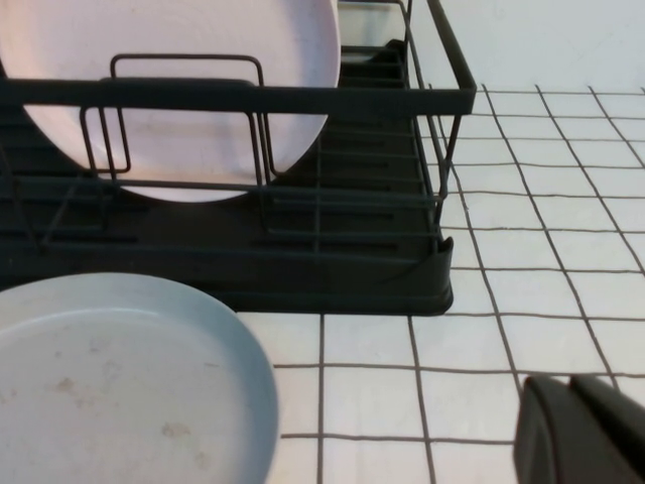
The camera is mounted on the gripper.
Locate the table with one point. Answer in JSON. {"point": [545, 251]}
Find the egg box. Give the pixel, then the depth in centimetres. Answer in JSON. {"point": null, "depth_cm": null}
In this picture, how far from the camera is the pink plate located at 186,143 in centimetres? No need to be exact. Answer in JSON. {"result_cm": 36}
